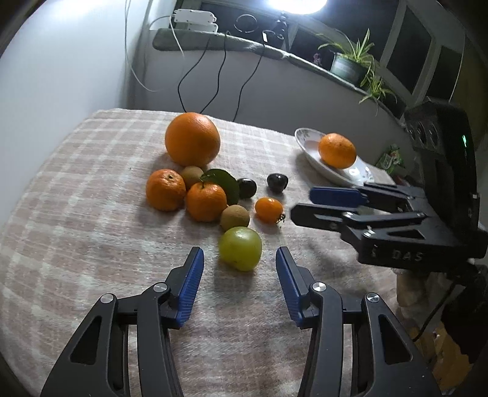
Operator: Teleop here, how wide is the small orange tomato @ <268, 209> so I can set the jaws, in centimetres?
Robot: About 2.9 centimetres
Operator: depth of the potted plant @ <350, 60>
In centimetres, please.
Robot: About 49.2 centimetres
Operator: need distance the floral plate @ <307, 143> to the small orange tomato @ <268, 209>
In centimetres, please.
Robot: About 22.3 centimetres
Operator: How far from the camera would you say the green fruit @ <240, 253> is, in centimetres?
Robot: About 12.9 centimetres
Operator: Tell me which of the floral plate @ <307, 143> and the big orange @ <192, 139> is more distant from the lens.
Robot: The floral plate
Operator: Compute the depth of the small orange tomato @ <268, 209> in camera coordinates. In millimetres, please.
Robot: About 182 millimetres
